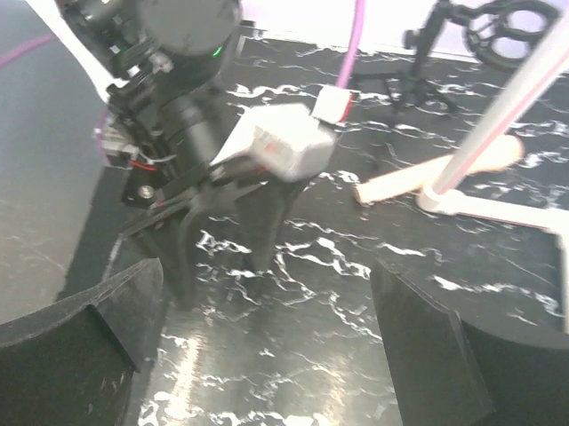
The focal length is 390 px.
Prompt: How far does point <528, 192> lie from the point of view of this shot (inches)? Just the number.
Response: 22

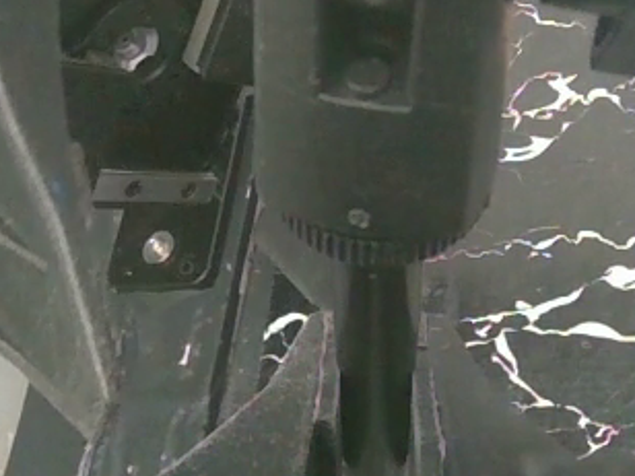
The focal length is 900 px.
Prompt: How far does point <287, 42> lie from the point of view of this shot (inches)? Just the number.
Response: 3

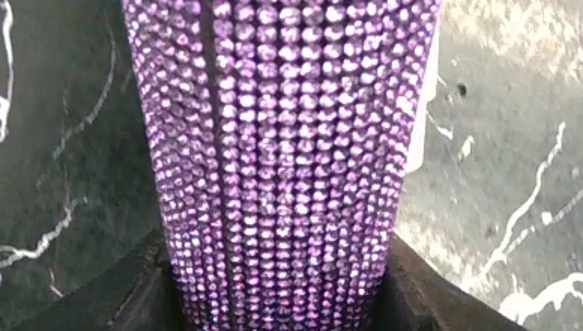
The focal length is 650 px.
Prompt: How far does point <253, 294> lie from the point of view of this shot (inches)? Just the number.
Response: 4

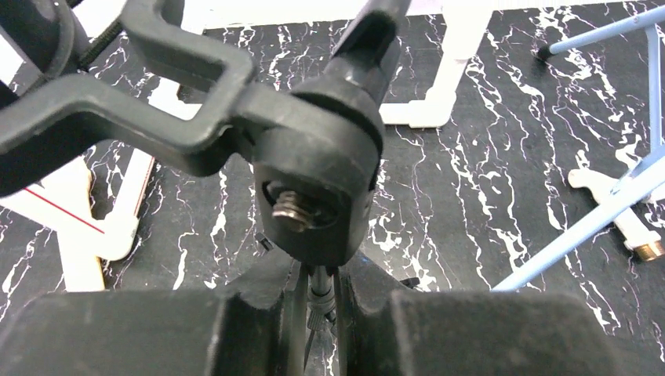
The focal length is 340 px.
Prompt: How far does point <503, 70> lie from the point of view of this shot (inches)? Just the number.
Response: 19

